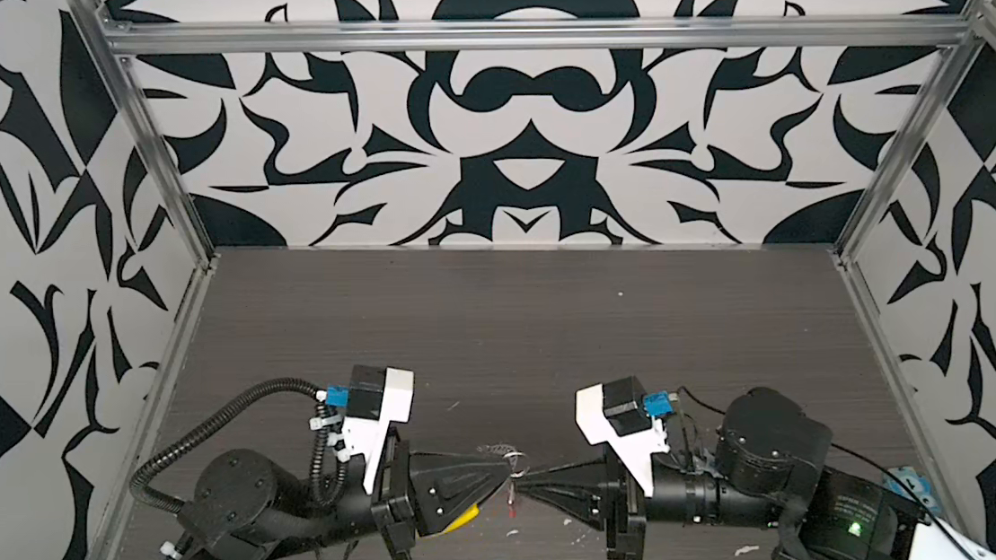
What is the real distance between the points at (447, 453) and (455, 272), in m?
0.724
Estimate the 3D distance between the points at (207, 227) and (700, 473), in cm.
103.0
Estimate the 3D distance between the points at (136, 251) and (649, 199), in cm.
85.1
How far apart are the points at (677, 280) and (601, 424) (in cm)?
80.4
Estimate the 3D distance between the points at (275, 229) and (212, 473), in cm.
84.1
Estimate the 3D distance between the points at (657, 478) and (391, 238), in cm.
85.0
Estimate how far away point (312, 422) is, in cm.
49.3
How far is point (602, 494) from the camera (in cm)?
51.4
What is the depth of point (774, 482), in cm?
46.8
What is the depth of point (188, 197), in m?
1.178
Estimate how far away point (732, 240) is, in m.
1.269
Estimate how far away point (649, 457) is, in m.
0.527
